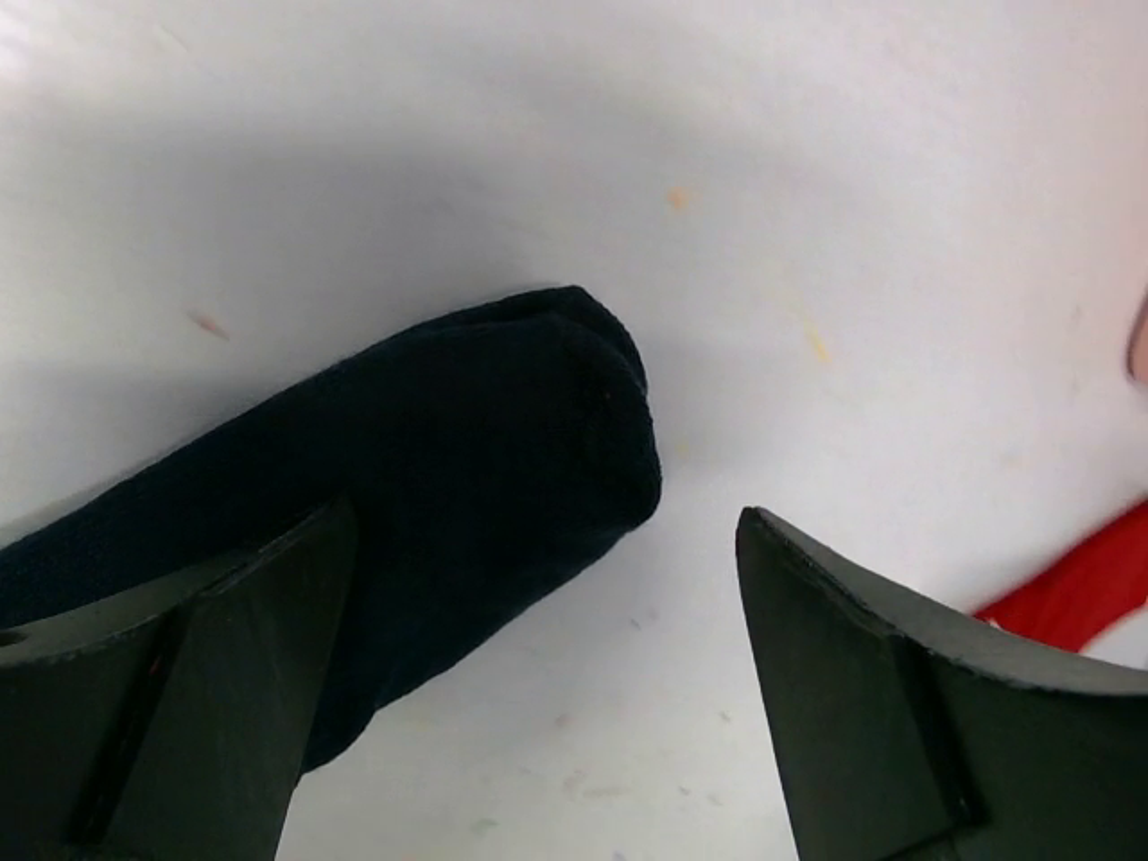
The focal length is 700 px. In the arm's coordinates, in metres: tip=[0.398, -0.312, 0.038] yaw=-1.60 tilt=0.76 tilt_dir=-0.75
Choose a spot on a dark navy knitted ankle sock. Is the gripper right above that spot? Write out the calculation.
Dark navy knitted ankle sock: pixel (485, 438)
Where the gripper would land: (521, 501)
Error right in the image ≈ -0.007 m
Error up in the image ≈ 0.016 m
Image right, in the arm's axes = (cos(yaw), sin(yaw)) = (cos(-1.60), sin(-1.60)) = (-0.029, -1.000)
Image up, in the arm's axes = (-sin(yaw), cos(yaw)) = (1.000, -0.029)
Move = error right · image right + error up · image up = -0.007 · (-0.029, -1.000) + 0.016 · (1.000, -0.029) = (0.016, 0.007) m
Target = tip + move = (0.398, -0.312) + (0.016, 0.007) = (0.414, -0.305) m
Distance to move = √(0.016² + 0.007²) = 0.017 m
Lined up (within 0.02 m)? 0.017 < 0.02, so yes
